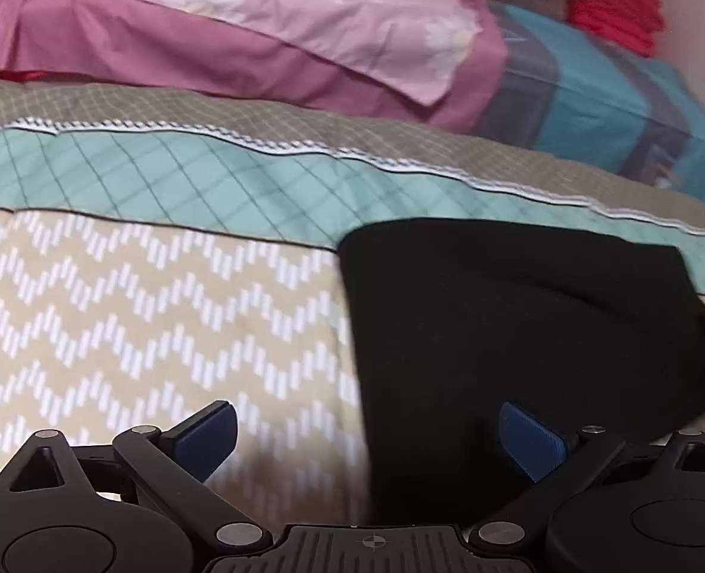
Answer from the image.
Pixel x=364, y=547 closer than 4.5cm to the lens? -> nope
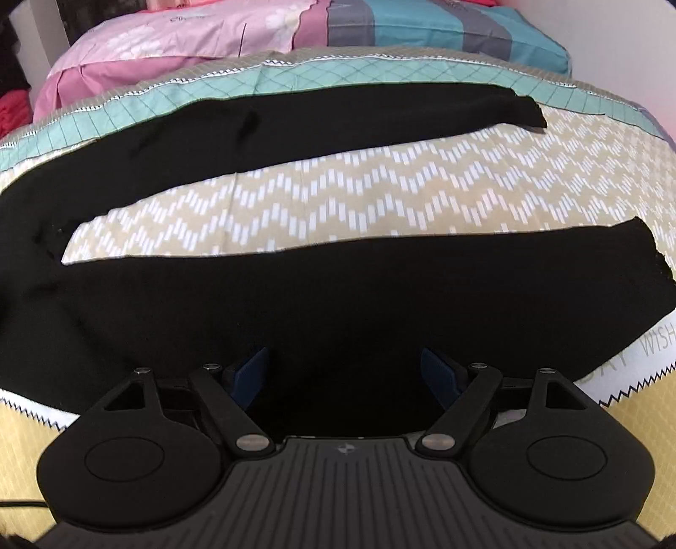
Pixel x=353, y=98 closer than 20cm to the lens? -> nope
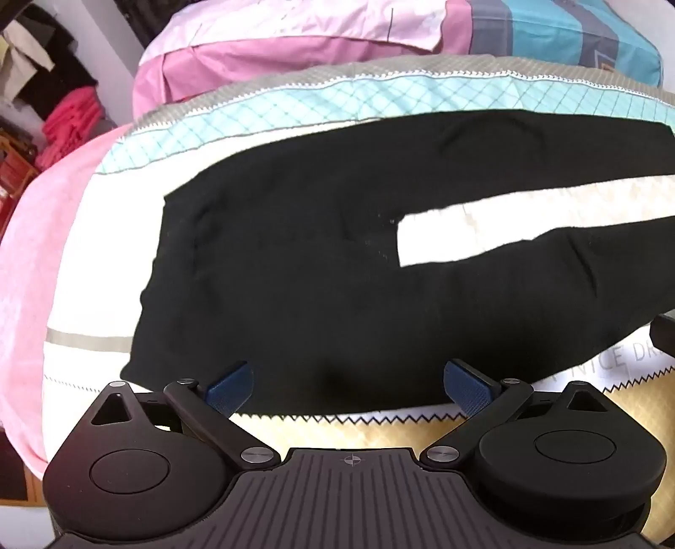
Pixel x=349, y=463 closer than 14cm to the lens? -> yep
